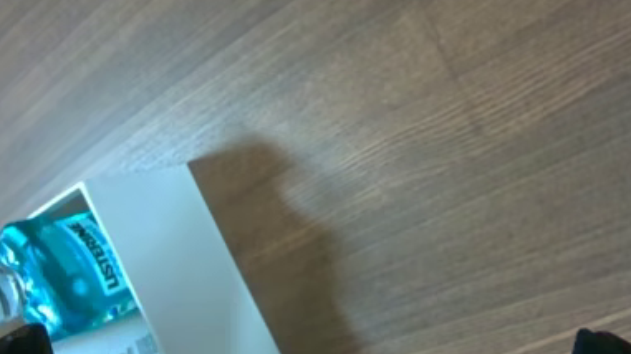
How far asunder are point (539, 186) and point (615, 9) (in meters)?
0.108

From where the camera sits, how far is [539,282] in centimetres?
32.6

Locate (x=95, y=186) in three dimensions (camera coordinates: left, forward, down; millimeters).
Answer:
(135, 332, 5)

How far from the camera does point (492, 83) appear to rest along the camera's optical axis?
321 millimetres

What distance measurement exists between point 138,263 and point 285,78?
0.156 m

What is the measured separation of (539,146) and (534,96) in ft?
0.097

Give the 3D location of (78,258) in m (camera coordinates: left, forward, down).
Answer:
(0.142, 0.328, 0.049)

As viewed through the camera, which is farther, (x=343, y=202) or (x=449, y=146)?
(x=343, y=202)

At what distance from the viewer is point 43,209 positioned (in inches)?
13.43

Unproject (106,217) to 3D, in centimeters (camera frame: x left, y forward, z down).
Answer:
(12.5, 32.7, 2.4)

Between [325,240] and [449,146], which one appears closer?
[449,146]

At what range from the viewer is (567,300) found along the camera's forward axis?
32.1 cm

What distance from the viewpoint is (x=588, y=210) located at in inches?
12.18

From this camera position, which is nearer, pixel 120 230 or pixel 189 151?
pixel 120 230

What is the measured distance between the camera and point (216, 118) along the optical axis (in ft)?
1.322

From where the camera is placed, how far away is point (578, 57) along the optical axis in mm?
301

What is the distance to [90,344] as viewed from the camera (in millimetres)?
312

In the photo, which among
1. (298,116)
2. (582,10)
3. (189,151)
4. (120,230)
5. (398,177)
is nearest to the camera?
(582,10)

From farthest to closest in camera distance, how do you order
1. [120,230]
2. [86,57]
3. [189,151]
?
1. [86,57]
2. [189,151]
3. [120,230]

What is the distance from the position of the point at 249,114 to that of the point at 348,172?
3.39 inches

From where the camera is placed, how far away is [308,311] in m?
0.393

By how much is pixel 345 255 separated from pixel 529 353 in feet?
0.431

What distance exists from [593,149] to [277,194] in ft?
0.682
